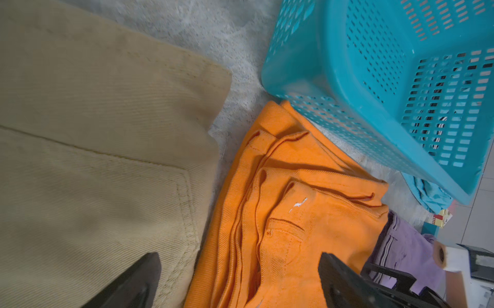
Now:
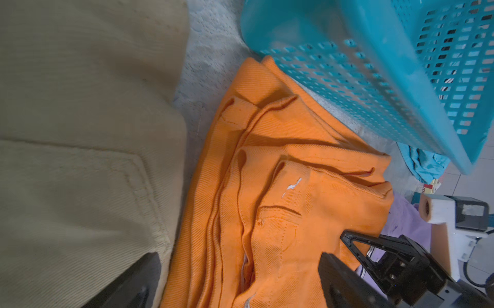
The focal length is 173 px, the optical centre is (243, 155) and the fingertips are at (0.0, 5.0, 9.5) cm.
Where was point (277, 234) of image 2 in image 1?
[283, 247]
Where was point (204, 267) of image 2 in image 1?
[227, 266]
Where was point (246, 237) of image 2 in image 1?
[258, 245]
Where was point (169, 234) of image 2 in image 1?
[199, 236]
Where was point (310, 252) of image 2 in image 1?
[312, 270]
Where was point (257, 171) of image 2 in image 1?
[273, 188]
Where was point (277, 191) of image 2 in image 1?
[285, 207]
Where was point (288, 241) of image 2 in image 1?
[292, 255]
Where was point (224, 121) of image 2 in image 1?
[251, 147]
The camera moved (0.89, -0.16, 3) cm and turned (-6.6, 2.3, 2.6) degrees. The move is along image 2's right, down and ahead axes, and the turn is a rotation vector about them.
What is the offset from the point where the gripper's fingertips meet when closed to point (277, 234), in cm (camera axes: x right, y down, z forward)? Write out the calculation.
Same point in image 1: (283, 247)
Lens distortion: small, but non-square pixels can throw off triangulation
Estimated depth ≈ 16.7 cm
Right of the camera ≈ 3.3 cm
Down from the camera ≈ 7.1 cm
Offset = (right, down, depth) − fingertips = (3.3, 7.1, 16.7) − (0.0, 5.0, 9.5) = (3.3, 2.1, 7.2) cm
Between the fingers? no
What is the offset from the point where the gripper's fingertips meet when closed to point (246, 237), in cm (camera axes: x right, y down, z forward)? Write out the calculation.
Same point in image 1: (258, 245)
Lens distortion: small, but non-square pixels can throw off triangulation
Estimated depth ≈ 15.1 cm
Right of the camera ≈ 0.3 cm
Down from the camera ≈ 6.6 cm
Offset = (right, down, depth) − fingertips = (0.3, 6.6, 15.1) − (0.0, 5.0, 9.5) = (0.3, 1.6, 5.6) cm
Between the fingers? no
